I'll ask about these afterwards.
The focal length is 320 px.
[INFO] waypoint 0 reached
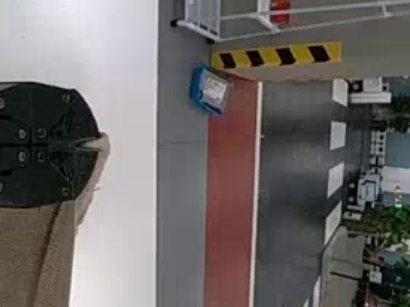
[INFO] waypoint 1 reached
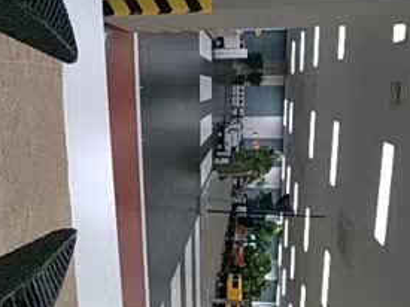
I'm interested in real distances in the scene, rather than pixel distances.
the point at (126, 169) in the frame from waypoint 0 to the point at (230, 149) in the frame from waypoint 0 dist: 2.14 m
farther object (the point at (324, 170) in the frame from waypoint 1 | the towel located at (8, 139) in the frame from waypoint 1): the point at (324, 170) in the frame from waypoint 1
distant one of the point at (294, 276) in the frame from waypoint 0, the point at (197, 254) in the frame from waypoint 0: the point at (294, 276) in the frame from waypoint 0
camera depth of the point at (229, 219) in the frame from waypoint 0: 2.59 m
